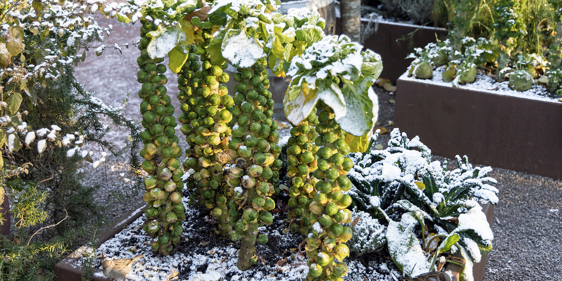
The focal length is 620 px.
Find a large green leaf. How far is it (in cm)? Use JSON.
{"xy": [406, 246], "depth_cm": 174.9}
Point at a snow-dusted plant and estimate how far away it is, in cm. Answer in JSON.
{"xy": [366, 234], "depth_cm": 179.8}
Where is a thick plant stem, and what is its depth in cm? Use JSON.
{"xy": [159, 152], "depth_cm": 165.2}
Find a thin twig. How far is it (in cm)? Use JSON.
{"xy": [47, 227], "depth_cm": 175.6}
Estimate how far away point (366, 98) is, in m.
1.416
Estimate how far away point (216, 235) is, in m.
1.879
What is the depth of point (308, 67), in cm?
137.2
